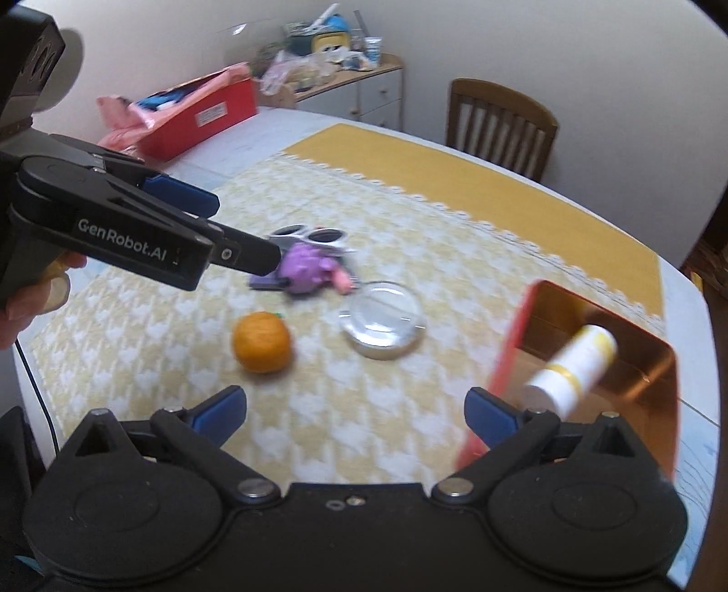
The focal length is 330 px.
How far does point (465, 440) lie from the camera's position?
0.815 ft

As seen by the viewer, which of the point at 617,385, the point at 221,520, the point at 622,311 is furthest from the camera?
the point at 622,311

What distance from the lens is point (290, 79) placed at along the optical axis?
0.710 metres

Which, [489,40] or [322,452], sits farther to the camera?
[489,40]

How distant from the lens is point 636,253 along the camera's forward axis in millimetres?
387

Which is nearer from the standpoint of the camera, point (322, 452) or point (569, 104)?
point (322, 452)

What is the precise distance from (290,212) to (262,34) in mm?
826

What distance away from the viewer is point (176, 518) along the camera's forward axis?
4.3 cm

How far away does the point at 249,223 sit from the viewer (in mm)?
425

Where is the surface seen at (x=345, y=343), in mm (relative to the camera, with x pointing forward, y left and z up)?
(309, 11, -29)

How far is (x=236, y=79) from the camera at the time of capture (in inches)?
23.92

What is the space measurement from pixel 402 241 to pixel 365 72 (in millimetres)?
863

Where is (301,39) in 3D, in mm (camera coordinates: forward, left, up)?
(808, 176, 858)

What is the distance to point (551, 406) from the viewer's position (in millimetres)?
217

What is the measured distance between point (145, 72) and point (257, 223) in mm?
651

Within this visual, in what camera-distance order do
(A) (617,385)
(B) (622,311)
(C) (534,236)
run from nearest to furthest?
1. (A) (617,385)
2. (B) (622,311)
3. (C) (534,236)

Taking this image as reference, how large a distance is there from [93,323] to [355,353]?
32.5cm

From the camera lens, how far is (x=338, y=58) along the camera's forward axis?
89.8cm

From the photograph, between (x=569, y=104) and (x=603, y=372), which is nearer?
(x=603, y=372)

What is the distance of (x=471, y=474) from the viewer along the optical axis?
6.1 centimetres

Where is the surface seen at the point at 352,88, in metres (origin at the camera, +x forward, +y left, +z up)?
(0.869, 0.013, 0.676)

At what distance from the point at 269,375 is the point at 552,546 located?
0.900ft

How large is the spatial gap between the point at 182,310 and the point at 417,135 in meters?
1.218
